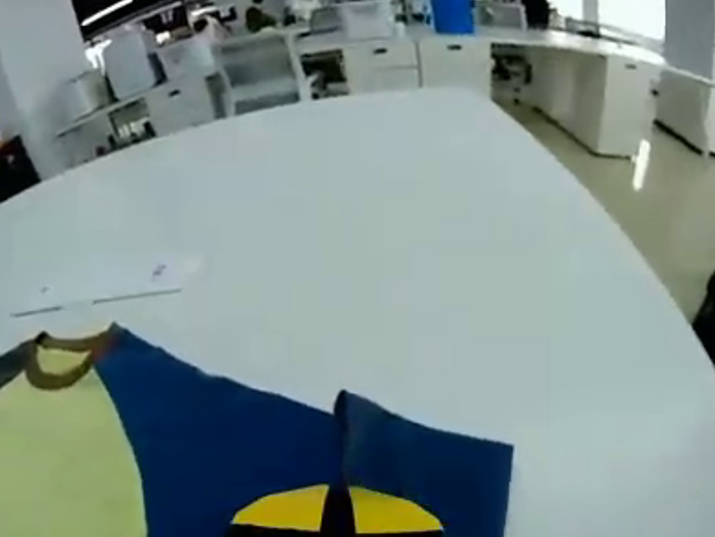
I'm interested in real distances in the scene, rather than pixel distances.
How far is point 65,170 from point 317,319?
280.0cm

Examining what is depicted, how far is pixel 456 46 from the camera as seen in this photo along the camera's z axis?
6.029 ft

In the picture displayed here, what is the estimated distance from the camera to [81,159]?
88.64 inches

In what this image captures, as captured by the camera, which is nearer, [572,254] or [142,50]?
[572,254]

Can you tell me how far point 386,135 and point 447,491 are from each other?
0.543 metres

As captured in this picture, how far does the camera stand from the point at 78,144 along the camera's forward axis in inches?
87.03

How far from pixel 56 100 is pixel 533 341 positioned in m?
3.099

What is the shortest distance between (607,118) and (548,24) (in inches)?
65.97

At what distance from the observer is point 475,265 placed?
0.337 m

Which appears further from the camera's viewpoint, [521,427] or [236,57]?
[236,57]

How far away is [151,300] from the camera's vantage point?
1.147ft

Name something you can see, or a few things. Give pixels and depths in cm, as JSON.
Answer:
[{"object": "blue sleeve", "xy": [271, 451], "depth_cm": 21.4}]

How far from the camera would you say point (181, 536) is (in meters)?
0.169

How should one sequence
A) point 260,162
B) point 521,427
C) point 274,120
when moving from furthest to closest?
point 274,120 > point 260,162 > point 521,427

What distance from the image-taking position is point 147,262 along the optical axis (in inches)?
15.90

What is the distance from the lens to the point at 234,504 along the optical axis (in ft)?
0.613

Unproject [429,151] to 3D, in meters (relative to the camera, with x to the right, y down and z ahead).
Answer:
(0.104, -0.168, 0.537)

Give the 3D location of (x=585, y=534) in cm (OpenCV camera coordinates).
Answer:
(13.3, 14.4, 15.4)
